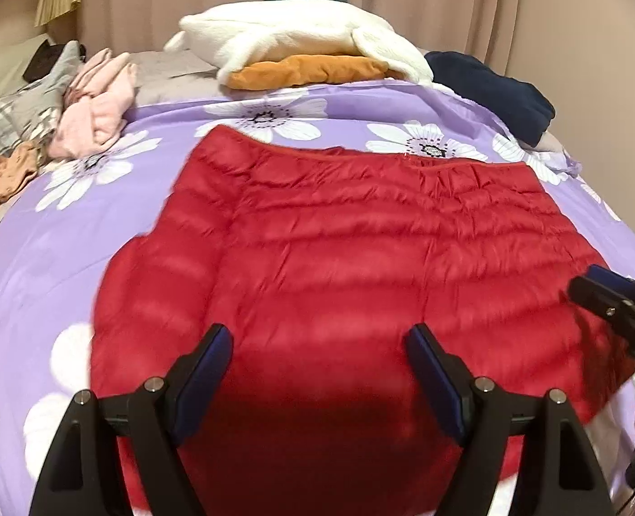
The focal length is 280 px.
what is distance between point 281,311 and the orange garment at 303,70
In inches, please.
About 20.9 inches, straight-line.
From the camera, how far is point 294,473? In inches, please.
3.3 inches from the camera.
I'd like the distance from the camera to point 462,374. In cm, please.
Around 7.7 centimeters.
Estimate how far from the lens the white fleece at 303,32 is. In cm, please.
Roughly 44.6 centimeters.
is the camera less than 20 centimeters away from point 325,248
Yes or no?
yes
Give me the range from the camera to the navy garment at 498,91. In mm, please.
The depth is 504 millimeters.
